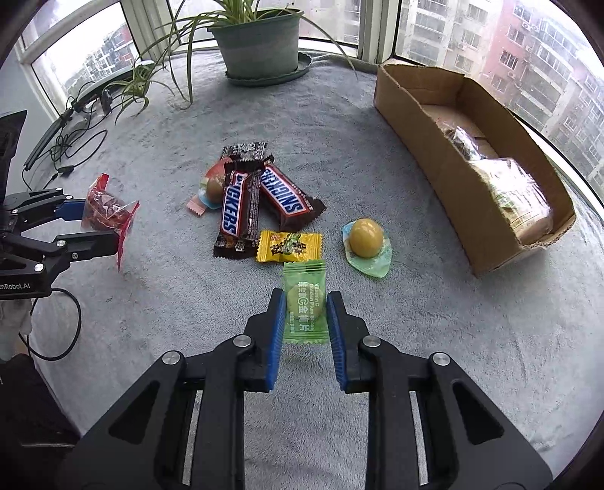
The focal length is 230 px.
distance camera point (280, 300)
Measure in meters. roughly 0.109 m
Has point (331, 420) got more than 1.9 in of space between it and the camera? yes
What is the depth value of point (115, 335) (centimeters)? roughly 15.0 cm
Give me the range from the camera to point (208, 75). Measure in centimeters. roughly 35.3 cm
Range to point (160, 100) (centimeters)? roughly 32.9 cm
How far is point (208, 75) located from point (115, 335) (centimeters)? roughly 46.7 cm
